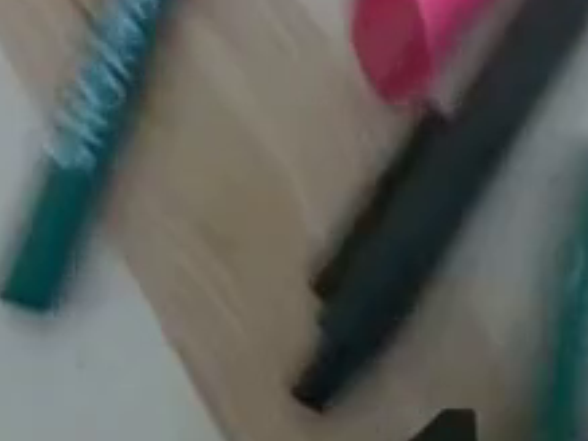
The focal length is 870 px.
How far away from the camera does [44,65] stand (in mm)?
137

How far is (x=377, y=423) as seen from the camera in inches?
4.54

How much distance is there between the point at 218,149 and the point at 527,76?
0.044 metres

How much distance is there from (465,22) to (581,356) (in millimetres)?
46

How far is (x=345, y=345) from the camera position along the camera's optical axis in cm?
11.4

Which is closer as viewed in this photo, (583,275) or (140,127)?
(583,275)

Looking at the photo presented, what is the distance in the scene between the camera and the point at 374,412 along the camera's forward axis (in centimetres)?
11.6

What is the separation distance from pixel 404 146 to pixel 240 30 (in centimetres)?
3.0

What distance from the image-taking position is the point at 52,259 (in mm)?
126

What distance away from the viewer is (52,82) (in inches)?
5.35

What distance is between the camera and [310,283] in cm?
12.1

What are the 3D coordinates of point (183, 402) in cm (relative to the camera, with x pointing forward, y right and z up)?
(12.2, -1.4, -2.5)

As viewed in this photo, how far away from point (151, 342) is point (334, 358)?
2.7 centimetres

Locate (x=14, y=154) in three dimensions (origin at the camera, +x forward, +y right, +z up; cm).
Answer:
(13.5, -3.9, 0.9)

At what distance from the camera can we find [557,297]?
0.369 feet

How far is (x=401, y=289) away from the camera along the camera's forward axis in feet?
0.371

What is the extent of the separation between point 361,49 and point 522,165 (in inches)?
1.10

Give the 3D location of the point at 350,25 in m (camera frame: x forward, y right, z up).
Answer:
(0.127, 0.009, 0.027)

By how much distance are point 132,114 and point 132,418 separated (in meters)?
0.042

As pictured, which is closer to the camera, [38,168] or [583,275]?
[583,275]
